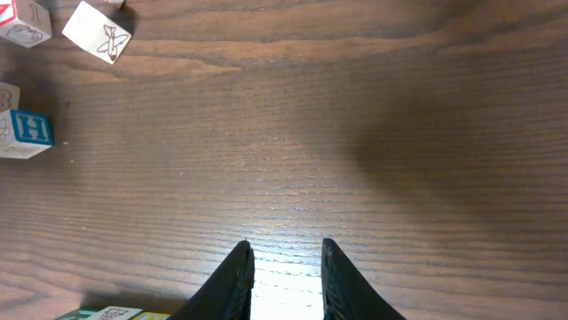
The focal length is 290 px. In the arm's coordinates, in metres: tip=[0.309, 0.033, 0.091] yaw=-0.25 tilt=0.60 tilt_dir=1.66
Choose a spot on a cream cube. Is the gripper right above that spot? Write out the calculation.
Cream cube: pixel (95, 34)
Spot straight below the gripper: (315, 230)
Offset right in the image ≈ -0.160 m
Offset up in the image ≈ 0.142 m
Image right, in the arm's axes = (cos(yaw), sin(yaw)) = (cos(-0.25), sin(-0.25)) = (0.969, -0.247)
Image up, in the arm's axes = (-sin(yaw), cos(yaw)) = (0.247, 0.969)
Move = offset right × image right + offset up × image up = -0.160 × (0.969, -0.247) + 0.142 × (0.247, 0.969) = (-0.120, 0.177) m
Target = tip + move = (0.309, 0.033) + (-0.120, 0.177) = (0.189, 0.210) m
Distance to move = √((-0.120)² + 0.177²) = 0.214 m
Lined up (within 0.02 m)? 0.214 ≥ 0.02, so no
